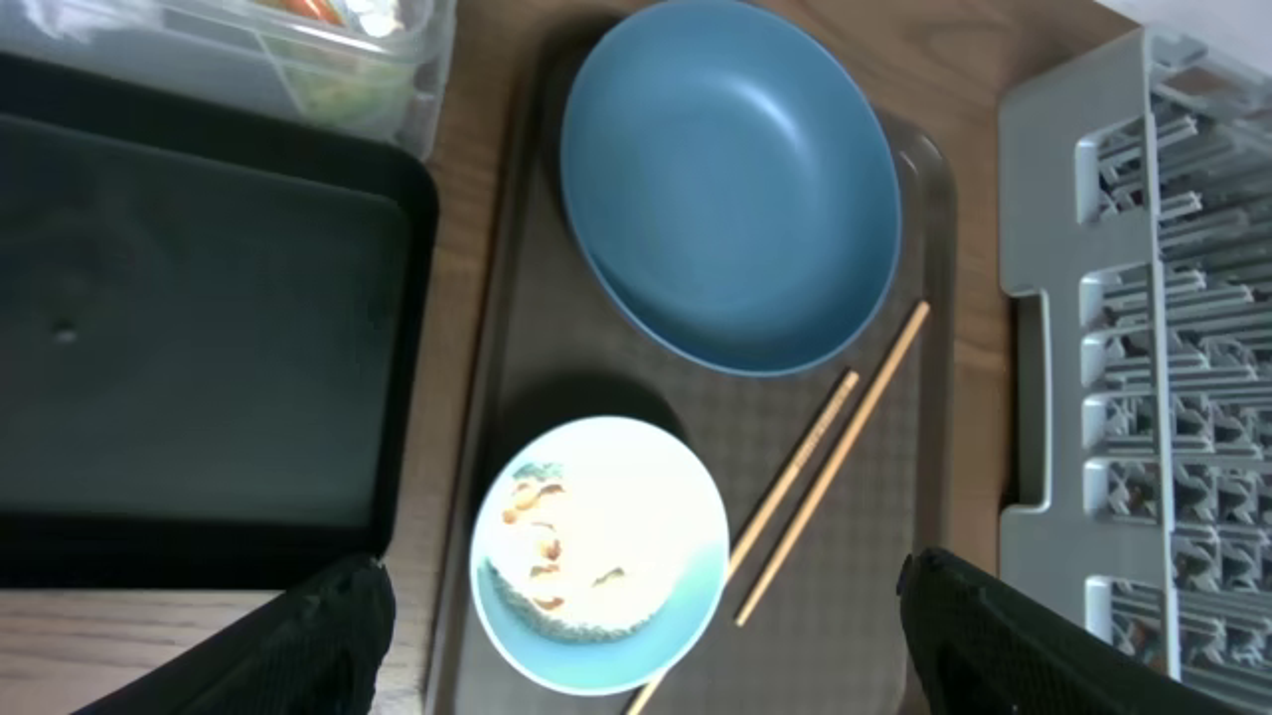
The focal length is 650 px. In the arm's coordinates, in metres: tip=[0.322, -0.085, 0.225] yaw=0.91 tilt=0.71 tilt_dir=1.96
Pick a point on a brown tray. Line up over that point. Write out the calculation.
Brown tray: pixel (571, 366)
Spot straight below the gripper: (442, 492)
Gap right in the picture ≈ 0.061 m
Gap up in the picture ≈ 0.064 m
Picture right, in the arm's axes = (cos(yaw), sin(yaw)) = (cos(0.91), sin(0.91)) = (0.614, 0.790)
Picture up, in the arm's axes = (-sin(yaw), cos(yaw)) = (-0.790, 0.614)
Move = gap right * picture right + gap up * picture up = 0.061 * (0.614, 0.790) + 0.064 * (-0.790, 0.614) = (-0.013, 0.087) m
Target = tip + move = (0.322, -0.085) + (-0.013, 0.087) = (0.309, 0.002) m
Distance to move = sqrt((-0.013)^2 + 0.087^2) = 0.088 m
Lined up before the move (within 0.02 m)? 0.088 >= 0.02, so no
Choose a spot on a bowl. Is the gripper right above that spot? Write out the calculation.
Bowl: pixel (617, 449)
Spot straight below the gripper: (442, 492)
Gap right in the picture ≈ 0.078 m
Gap up in the picture ≈ 0.022 m
Picture right, in the arm's axes = (cos(yaw), sin(yaw)) = (cos(0.91), sin(0.91)) = (0.614, 0.790)
Picture up, in the arm's axes = (-sin(yaw), cos(yaw)) = (-0.790, 0.614)
Move = gap right * picture right + gap up * picture up = 0.078 * (0.614, 0.790) + 0.022 * (-0.790, 0.614) = (0.031, 0.075) m
Target = tip + move = (0.322, -0.085) + (0.031, 0.075) = (0.353, -0.010) m
Distance to move = sqrt(0.031^2 + 0.075^2) = 0.081 m
Lined up (within 0.02 m)? 0.081 >= 0.02, so no
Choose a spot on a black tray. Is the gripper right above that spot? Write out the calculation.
Black tray: pixel (219, 229)
Spot straight below the gripper: (442, 492)
Gap right in the picture ≈ -0.102 m
Gap up in the picture ≈ 0.115 m
Picture right, in the arm's axes = (cos(yaw), sin(yaw)) = (cos(0.91), sin(0.91)) = (0.614, 0.790)
Picture up, in the arm's axes = (-sin(yaw), cos(yaw)) = (-0.790, 0.614)
Move = gap right * picture right + gap up * picture up = -0.102 * (0.614, 0.790) + 0.115 * (-0.790, 0.614) = (-0.153, -0.010) m
Target = tip + move = (0.322, -0.085) + (-0.153, -0.010) = (0.169, -0.095) m
Distance to move = sqrt((-0.153)^2 + (-0.010)^2) = 0.153 m
Lined up (within 0.02 m)? 0.153 >= 0.02, so no
